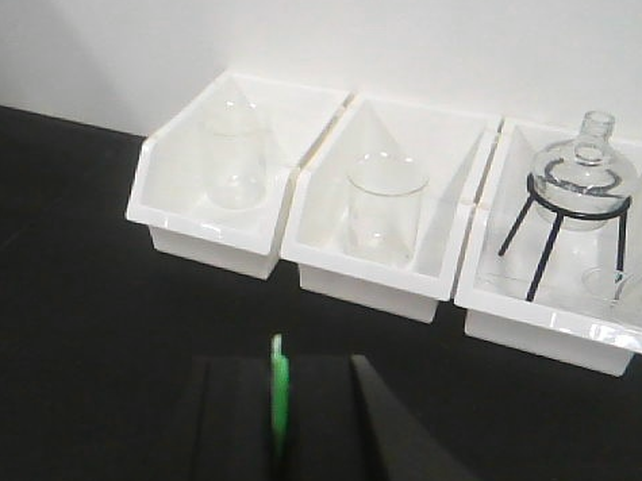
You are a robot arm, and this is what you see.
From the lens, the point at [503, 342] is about 592 mm away.
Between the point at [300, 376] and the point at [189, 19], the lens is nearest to the point at [300, 376].
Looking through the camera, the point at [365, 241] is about 598 mm away.
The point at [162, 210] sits 662 mm from the camera.
